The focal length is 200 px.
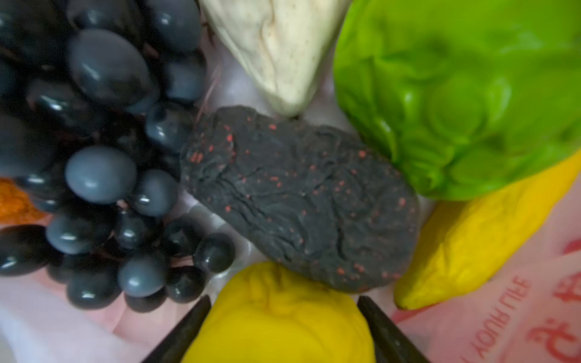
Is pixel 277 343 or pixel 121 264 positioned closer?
pixel 277 343

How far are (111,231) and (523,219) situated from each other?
155mm

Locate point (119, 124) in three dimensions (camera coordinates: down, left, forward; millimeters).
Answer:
(-22, 58, 72)

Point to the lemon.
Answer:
[283,327]

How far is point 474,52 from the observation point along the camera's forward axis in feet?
0.133

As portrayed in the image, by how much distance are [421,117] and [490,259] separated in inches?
2.58

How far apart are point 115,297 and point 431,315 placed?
14.6 centimetres

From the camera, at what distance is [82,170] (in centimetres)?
6.1

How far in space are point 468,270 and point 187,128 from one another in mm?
117

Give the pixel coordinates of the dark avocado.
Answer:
[302,201]

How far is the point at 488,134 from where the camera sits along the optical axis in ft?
0.147

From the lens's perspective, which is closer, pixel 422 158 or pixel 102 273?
pixel 422 158

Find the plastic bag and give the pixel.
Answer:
(503, 321)

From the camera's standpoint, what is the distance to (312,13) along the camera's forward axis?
0.200 feet

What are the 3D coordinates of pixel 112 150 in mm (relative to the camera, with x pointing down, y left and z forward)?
(-13, 57, 67)

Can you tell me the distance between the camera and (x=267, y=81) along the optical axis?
0.244 feet

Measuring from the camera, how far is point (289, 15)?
0.061 metres

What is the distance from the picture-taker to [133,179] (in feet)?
0.236

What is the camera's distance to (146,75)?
0.064 metres
